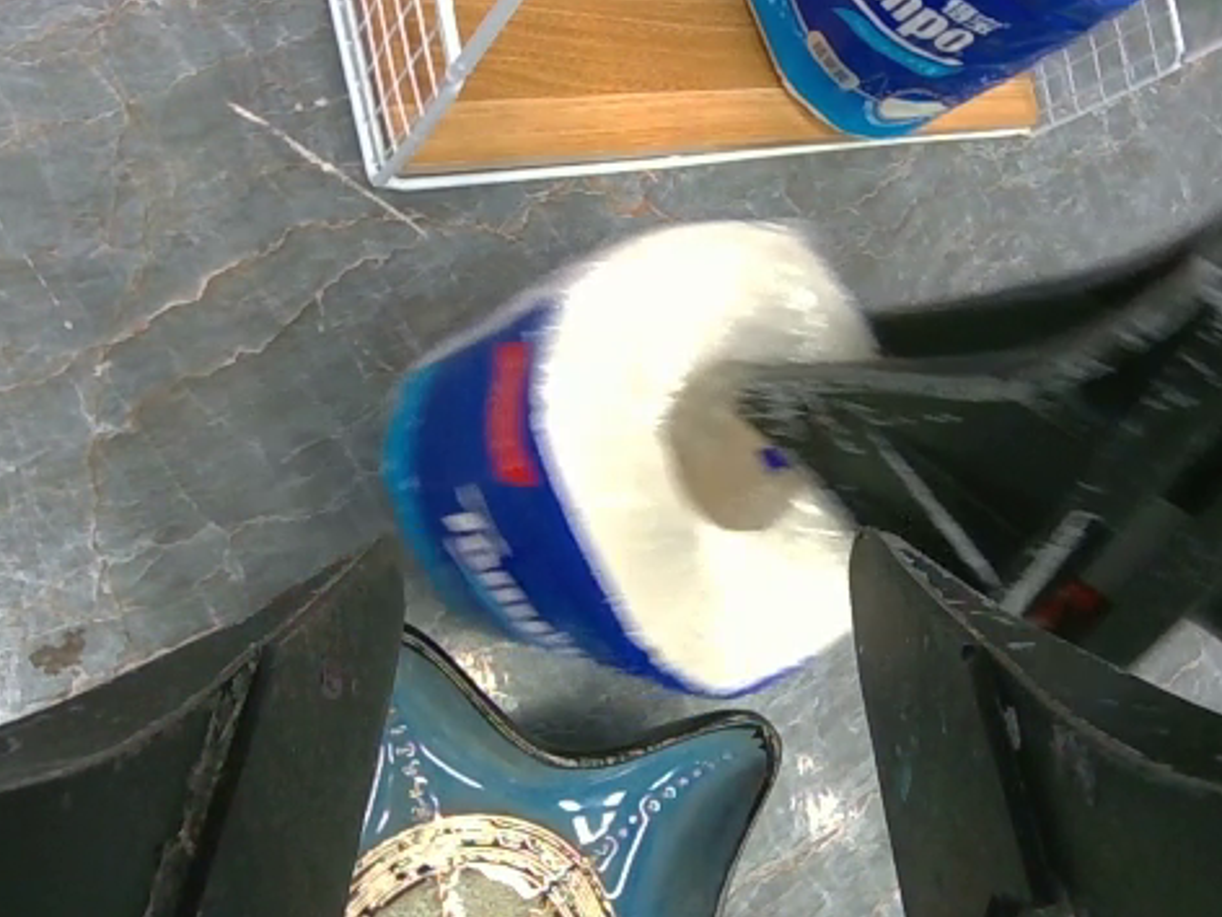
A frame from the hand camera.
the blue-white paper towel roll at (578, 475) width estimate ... 10.4 cm
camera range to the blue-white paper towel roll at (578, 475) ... 21.4 cm
